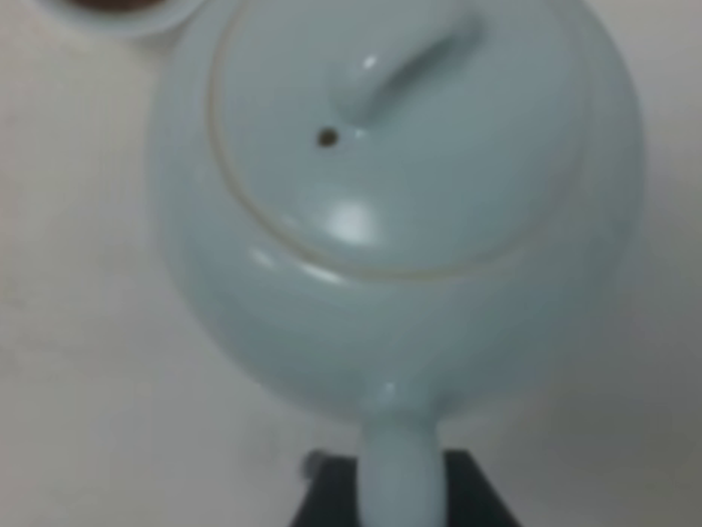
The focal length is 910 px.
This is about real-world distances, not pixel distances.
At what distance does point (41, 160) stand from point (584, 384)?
184mm

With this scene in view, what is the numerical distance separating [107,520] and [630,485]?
17.0 centimetres

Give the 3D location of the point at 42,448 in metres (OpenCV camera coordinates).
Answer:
(-0.087, 0.052, 0.259)

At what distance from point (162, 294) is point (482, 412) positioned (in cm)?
10.9

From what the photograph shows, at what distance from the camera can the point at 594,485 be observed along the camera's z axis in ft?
0.998

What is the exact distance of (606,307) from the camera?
304 millimetres

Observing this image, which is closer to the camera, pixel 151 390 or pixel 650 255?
pixel 151 390

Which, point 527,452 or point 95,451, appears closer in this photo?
point 95,451

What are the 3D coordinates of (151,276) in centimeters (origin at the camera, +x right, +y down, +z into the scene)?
(-5.8, 0.4, 26.6)

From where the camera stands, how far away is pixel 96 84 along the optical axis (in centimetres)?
26.0

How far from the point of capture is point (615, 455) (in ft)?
1.005

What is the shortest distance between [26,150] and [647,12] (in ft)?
0.670

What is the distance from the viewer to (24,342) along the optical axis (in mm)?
257

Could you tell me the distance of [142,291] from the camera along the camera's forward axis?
265 millimetres

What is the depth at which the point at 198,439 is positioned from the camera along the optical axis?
0.270 m

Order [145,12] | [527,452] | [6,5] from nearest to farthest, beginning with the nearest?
[145,12] → [6,5] → [527,452]

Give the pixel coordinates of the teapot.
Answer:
(394, 160)

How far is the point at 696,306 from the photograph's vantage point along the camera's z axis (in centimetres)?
31.5
